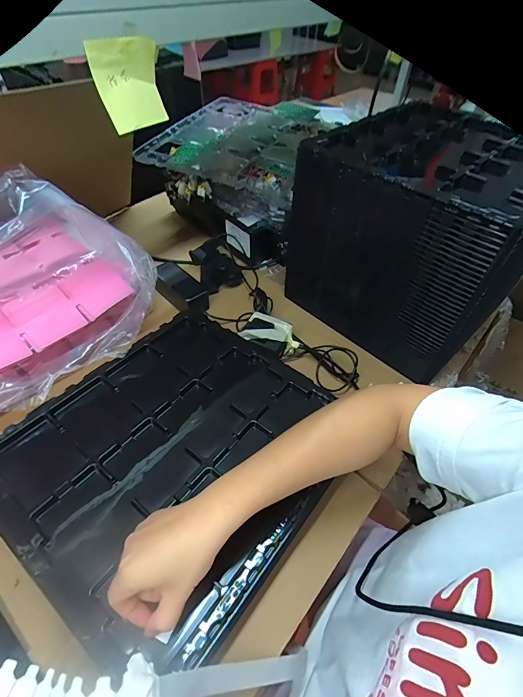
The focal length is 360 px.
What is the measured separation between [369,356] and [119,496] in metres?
0.450

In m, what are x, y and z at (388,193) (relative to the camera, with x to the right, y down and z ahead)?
(0.168, -0.206, 0.478)

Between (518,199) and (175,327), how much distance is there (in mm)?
505

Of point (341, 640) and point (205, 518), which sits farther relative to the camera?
point (341, 640)

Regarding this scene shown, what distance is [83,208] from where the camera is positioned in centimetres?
56.9

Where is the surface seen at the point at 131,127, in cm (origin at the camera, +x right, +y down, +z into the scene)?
(-13.7, -23.2, 37.7)

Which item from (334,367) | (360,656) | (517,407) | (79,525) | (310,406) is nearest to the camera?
(517,407)

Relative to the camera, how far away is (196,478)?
42.0 cm

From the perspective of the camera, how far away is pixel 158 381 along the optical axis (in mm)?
542

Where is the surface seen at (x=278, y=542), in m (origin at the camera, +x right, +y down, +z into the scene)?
(0.018, 0.206, 0.381)

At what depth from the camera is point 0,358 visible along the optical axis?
0.476 m

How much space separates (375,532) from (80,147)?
38.42 inches

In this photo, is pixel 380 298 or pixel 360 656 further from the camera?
pixel 380 298

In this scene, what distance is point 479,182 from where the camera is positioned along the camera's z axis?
476 millimetres

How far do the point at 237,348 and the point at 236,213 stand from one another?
15.11 inches

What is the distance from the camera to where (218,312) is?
761 millimetres

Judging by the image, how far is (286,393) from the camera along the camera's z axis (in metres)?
0.513

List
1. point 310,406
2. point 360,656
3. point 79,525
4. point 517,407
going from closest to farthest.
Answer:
1. point 517,407
2. point 360,656
3. point 79,525
4. point 310,406

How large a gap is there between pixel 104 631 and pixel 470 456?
35.6cm

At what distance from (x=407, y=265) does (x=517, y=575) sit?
1.329 feet

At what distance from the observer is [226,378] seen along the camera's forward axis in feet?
1.740

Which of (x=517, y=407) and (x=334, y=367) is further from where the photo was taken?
(x=334, y=367)

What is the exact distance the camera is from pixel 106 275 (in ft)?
1.850
